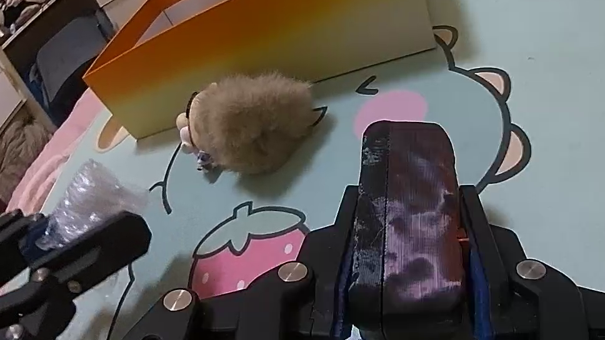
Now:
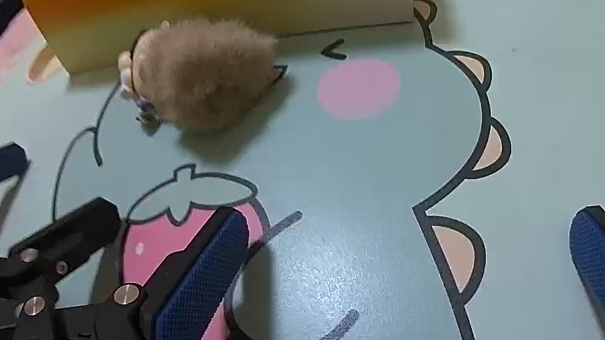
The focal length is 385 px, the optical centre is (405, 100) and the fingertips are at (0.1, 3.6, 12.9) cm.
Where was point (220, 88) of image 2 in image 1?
[264, 132]
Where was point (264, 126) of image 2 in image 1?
[309, 162]
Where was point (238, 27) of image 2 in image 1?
[275, 78]
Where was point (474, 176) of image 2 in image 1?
[497, 180]
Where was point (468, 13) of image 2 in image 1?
[487, 31]
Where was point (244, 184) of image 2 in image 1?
[293, 213]
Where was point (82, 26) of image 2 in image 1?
[142, 95]
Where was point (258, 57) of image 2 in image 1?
[294, 101]
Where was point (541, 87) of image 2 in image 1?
[559, 93]
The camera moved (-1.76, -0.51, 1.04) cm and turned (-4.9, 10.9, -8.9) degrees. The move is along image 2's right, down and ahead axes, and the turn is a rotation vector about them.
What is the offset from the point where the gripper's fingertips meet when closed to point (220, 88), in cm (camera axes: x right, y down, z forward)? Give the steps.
Match in image 1: (264, 132)
Lens distortion: too large to triangulate
Estimated depth: about 12.8 cm
Right of the camera: about -6.7 cm
Down from the camera: about -0.5 cm
From the fingertips = (right, down, depth) - fingertips = (-6.7, -0.5, 12.8) - (0.1, 3.6, 12.9) = (-6.8, -4.1, -0.1) cm
Between the fingers? no
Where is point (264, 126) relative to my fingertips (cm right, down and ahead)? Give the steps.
Match in image 1: (309, 162)
Lens distortion: too large to triangulate
Estimated depth: about 12.7 cm
Right of the camera: about -4.9 cm
Down from the camera: about 0.9 cm
From the fingertips = (right, down, depth) - fingertips = (-4.9, 0.9, 12.7) - (0.1, 3.6, 12.9) = (-5.0, -2.7, -0.2) cm
Between the fingers? no
